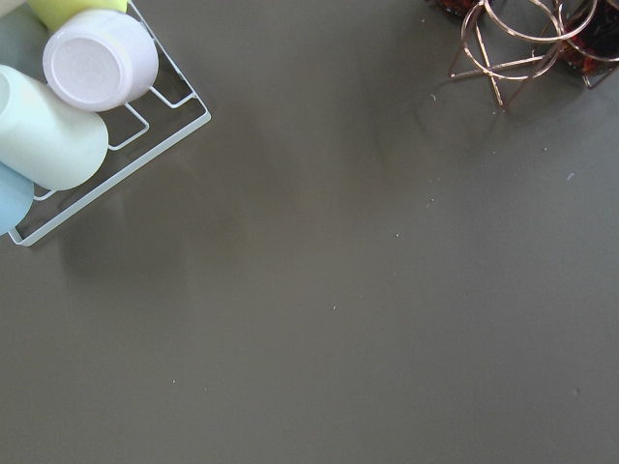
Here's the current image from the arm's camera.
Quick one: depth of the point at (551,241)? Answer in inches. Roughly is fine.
16 inches

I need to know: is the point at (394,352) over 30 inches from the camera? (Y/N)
N

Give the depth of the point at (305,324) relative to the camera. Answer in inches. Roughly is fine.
16 inches

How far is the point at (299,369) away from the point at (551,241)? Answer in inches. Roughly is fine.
10 inches

